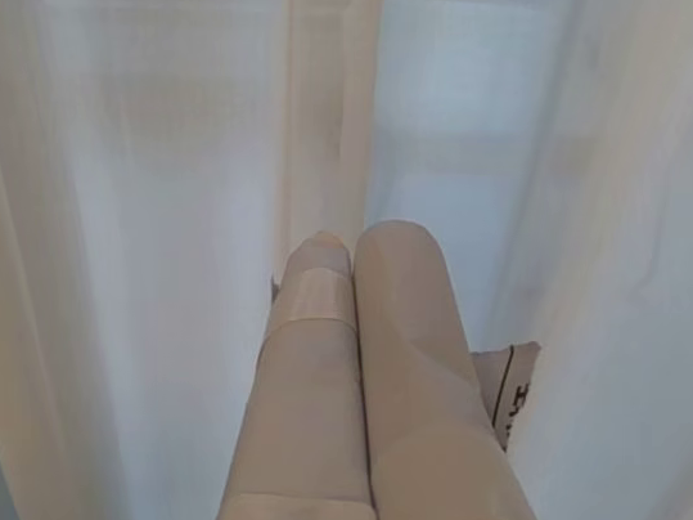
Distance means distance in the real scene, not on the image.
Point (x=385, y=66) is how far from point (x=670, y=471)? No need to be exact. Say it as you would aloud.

fifteen inches

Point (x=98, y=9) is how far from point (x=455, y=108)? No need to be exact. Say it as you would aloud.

eight inches

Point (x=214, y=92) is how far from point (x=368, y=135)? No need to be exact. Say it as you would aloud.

three inches

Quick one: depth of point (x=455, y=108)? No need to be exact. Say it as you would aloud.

eighteen inches

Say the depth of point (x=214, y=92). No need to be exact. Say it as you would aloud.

eighteen inches

